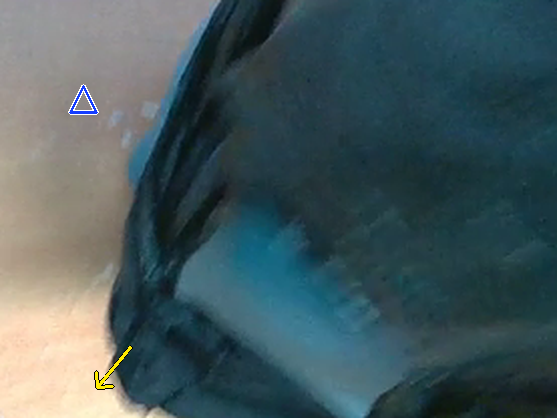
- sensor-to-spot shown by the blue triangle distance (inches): 12
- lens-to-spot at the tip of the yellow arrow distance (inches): 11
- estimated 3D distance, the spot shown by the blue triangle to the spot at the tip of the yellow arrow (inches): 4
